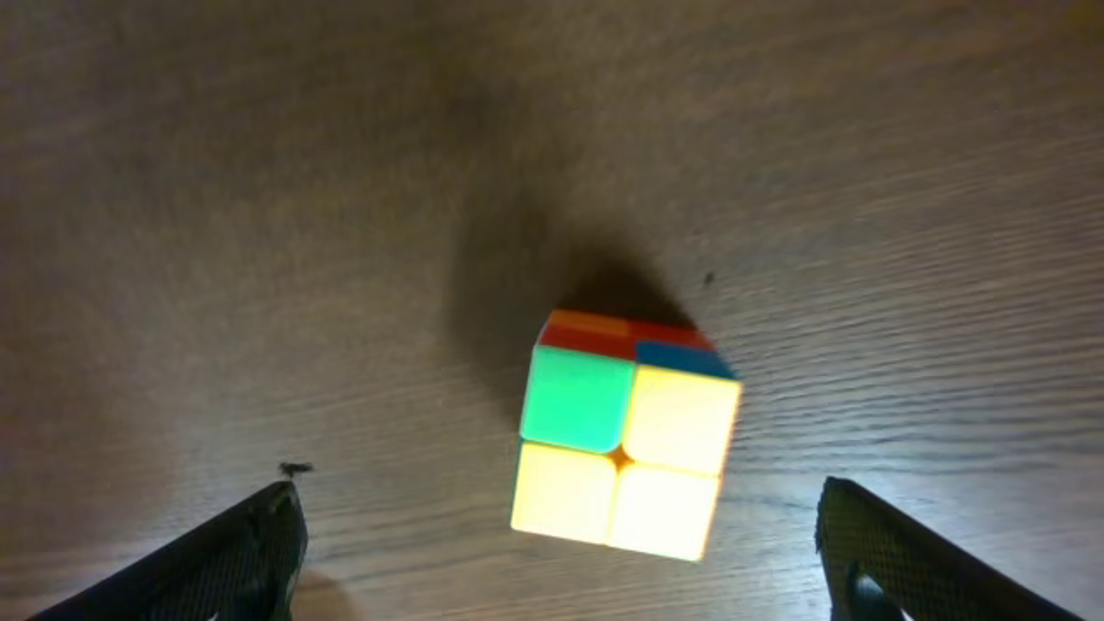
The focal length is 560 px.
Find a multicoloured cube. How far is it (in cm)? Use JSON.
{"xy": [633, 385], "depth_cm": 13.3}
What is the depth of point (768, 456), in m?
0.184
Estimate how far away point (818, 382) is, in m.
0.179
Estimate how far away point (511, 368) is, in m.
0.186
